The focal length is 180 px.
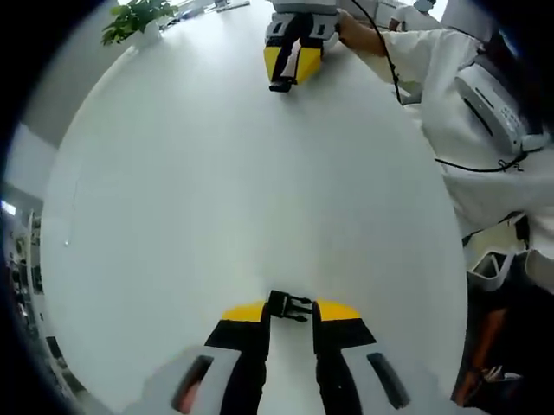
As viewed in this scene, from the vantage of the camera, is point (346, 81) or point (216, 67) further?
point (216, 67)

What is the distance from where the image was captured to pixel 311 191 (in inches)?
5.87

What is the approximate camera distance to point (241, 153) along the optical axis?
16.0cm

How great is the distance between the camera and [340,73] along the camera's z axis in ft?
0.602

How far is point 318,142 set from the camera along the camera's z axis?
159 mm

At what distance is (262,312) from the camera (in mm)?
91

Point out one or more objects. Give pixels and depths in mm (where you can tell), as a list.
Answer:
- white table [216,190]: 153 mm
- potted plant [134,17]

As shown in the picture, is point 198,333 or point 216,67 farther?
point 216,67

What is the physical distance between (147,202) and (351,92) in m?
0.268

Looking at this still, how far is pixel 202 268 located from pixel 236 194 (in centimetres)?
6.9

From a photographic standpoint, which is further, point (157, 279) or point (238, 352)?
point (157, 279)

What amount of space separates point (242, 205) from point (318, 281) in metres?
0.087

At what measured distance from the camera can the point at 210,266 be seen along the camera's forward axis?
0.139 m

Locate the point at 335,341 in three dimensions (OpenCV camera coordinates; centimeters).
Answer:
(2.1, 5.1, 6.1)

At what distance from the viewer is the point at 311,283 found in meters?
0.134

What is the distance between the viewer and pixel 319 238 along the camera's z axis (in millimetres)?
141

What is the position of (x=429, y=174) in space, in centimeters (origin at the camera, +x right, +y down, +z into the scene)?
(15.6, -4.7, 14.8)

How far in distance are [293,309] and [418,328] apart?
12.8cm
